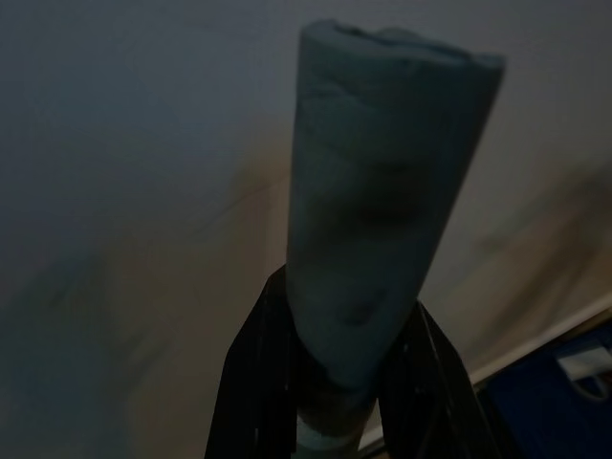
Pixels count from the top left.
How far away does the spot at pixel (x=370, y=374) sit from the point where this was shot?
The depth of the spot at pixel (x=370, y=374) is 74 millimeters.

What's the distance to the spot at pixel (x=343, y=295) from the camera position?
Measured from the camera, the spot at pixel (x=343, y=295) is 62 millimeters away.

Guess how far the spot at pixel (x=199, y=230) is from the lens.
In camera coordinates, the spot at pixel (x=199, y=230) has a depth of 153 millimeters.

